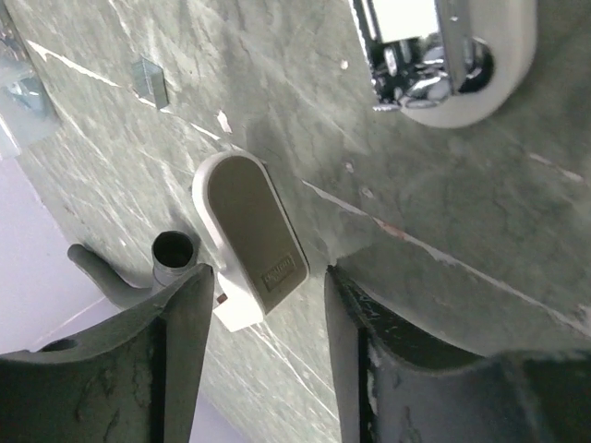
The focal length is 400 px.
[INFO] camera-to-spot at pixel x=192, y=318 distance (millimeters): 100
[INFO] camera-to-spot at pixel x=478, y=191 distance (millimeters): 91
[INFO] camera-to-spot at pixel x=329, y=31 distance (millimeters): 93
